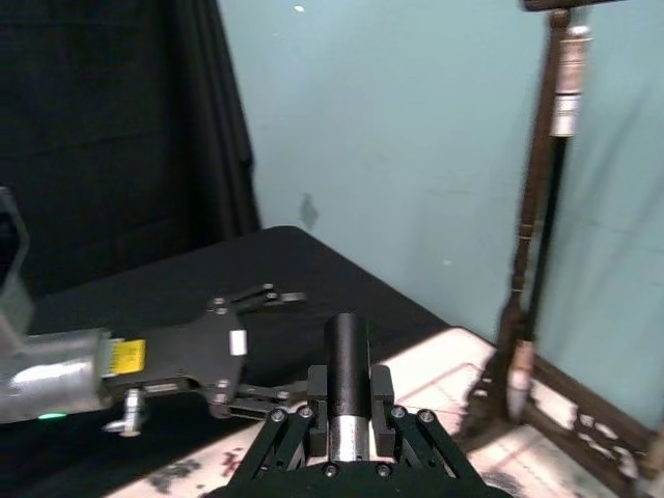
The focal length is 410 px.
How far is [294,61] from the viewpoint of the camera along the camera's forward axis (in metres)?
0.64

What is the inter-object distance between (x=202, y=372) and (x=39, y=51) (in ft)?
2.32

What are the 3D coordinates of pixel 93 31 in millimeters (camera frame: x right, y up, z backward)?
(-422, 389, -724)

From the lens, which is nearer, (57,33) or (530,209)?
(530,209)

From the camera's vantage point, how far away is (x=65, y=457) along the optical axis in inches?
14.44

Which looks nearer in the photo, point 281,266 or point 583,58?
point 583,58

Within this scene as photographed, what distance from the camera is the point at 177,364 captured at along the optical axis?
285 mm

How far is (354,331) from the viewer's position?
0.17 metres

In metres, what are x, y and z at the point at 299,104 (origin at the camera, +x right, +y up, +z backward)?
(-0.049, 0.235, -0.662)

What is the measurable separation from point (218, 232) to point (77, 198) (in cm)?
28.4

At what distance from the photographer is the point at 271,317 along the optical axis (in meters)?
0.54

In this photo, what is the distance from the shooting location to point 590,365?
1.182ft

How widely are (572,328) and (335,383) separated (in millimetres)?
301

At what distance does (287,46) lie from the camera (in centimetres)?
63.7

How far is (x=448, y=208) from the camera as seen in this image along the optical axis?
17.83 inches

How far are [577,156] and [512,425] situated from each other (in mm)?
230

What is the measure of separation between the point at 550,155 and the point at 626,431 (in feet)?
0.54

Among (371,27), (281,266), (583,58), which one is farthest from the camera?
(281,266)

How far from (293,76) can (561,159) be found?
0.53 meters

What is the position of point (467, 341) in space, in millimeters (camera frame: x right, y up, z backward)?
(155, -105, -459)

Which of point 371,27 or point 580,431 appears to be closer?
point 580,431

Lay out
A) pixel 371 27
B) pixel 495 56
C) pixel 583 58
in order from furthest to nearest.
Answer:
pixel 371 27
pixel 495 56
pixel 583 58

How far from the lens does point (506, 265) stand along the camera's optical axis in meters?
0.41
